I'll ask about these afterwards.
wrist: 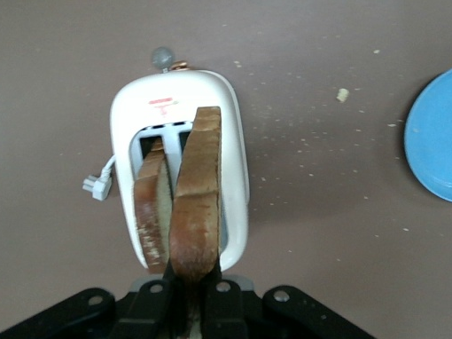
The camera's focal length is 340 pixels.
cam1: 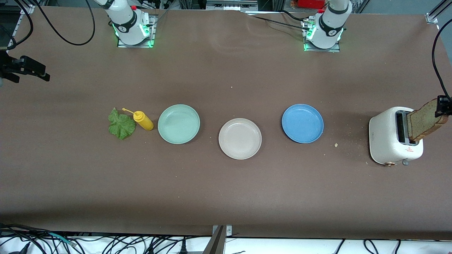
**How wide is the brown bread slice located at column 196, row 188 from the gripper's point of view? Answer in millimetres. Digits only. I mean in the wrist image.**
17

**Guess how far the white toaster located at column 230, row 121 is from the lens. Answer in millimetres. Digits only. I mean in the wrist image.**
351

